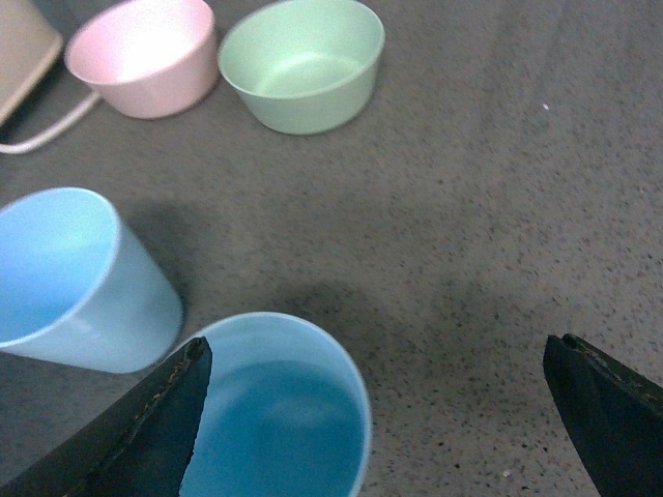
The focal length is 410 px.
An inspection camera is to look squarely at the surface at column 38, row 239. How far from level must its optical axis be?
~8 degrees
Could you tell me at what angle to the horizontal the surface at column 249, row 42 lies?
~71 degrees
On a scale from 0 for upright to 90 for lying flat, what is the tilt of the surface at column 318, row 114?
~15 degrees
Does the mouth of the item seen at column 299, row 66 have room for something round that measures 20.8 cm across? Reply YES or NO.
NO
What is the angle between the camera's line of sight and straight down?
~32 degrees
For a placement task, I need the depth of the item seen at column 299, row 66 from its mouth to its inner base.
~4.3 cm
